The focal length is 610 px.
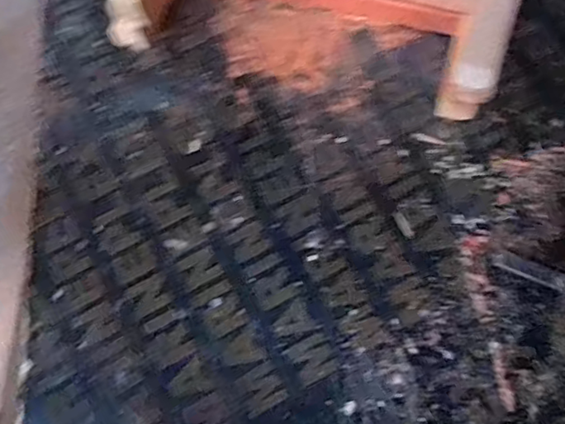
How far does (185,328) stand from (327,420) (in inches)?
5.34

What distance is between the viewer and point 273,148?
54.6 centimetres

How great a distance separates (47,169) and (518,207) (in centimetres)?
40.9

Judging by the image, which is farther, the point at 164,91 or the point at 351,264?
the point at 164,91

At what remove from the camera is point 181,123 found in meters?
0.56

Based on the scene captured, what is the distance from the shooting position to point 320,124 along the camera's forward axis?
1.794 ft

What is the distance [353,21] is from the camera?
1.885 ft

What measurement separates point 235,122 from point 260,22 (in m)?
0.11

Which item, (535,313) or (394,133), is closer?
(535,313)

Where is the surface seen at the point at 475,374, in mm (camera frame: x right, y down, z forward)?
(149, 126, 453)

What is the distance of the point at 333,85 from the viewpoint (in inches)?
22.05

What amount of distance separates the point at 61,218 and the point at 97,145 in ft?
0.24

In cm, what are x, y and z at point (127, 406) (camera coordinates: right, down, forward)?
(-11.8, 15.0, 48.4)

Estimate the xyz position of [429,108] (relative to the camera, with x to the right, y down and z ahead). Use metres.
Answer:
(0.130, -0.092, 0.530)

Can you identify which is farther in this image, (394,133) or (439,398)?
(394,133)

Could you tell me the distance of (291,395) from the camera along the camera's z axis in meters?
0.47

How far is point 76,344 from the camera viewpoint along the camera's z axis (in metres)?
0.51

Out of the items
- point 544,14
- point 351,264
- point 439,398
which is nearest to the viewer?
point 439,398

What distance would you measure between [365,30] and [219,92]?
0.484 feet

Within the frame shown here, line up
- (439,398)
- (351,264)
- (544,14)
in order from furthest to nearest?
(544,14) → (351,264) → (439,398)

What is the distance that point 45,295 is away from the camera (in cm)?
52.5

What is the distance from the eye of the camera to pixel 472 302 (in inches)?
18.63

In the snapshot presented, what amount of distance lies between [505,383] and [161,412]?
0.873 feet
